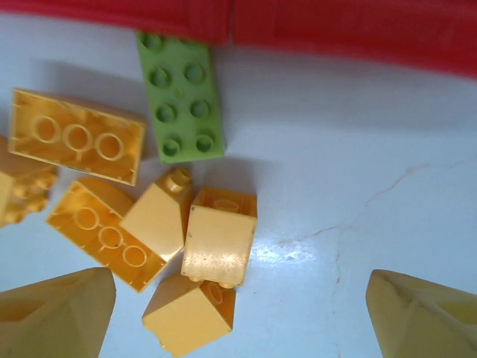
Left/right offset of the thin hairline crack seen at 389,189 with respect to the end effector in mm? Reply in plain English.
To be in line with the thin hairline crack seen at 389,189, the fingertips should slide 82 mm right.
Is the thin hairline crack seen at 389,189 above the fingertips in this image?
Yes.
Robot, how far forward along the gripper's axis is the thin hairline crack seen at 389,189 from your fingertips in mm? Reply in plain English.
Along where the gripper points, the separation between its tips and the thin hairline crack seen at 389,189 is 74 mm.
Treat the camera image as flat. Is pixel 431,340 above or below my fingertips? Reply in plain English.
In the camera image, pixel 431,340 is below the fingertips.
